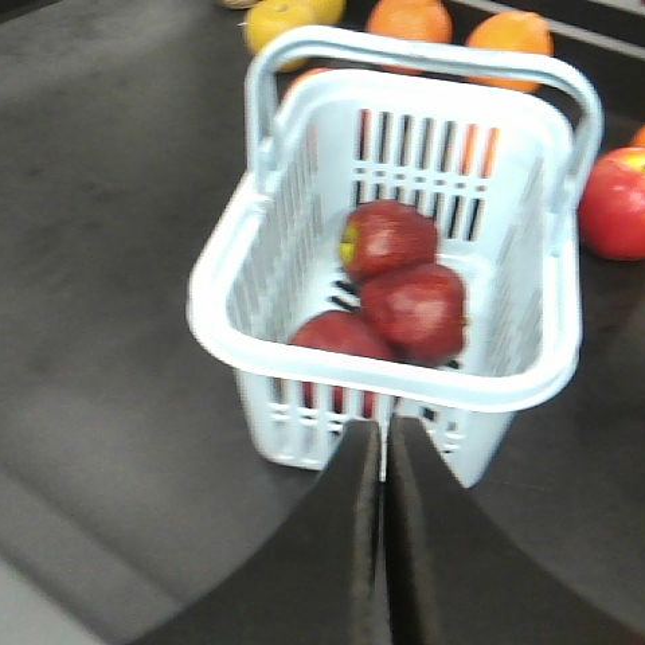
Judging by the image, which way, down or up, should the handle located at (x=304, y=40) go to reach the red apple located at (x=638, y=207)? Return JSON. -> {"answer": "down"}
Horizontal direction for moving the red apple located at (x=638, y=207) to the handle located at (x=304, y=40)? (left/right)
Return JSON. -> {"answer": "left"}
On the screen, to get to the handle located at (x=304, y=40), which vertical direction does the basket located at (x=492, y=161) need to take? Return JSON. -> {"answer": "up"}
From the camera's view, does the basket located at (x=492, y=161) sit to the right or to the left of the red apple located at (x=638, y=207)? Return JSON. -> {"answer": "left"}
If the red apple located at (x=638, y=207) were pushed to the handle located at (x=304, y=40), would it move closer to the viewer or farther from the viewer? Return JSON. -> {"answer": "closer"}
